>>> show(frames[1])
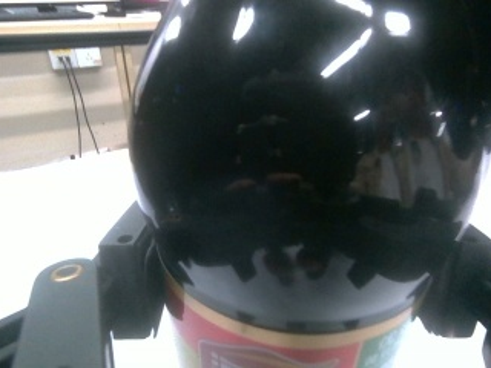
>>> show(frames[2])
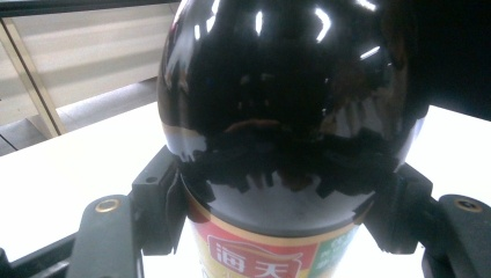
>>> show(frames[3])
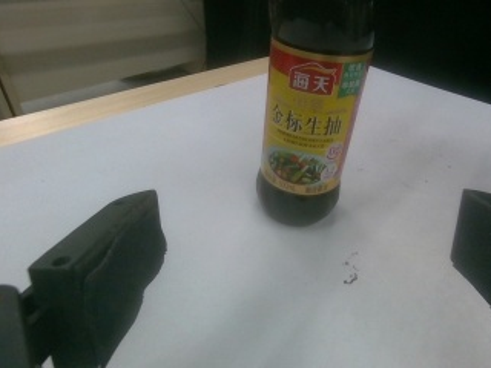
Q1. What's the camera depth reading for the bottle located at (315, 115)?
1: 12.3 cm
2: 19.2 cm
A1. 2

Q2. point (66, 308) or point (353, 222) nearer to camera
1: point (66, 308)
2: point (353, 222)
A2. 1

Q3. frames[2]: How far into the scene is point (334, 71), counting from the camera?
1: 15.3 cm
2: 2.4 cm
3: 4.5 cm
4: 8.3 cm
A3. 3

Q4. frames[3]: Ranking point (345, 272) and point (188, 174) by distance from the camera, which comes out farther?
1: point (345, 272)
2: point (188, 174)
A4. 2

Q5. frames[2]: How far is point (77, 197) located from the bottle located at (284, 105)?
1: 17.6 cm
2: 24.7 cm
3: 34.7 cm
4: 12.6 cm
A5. 2

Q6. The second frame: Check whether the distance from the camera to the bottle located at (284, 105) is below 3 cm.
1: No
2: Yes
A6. 1

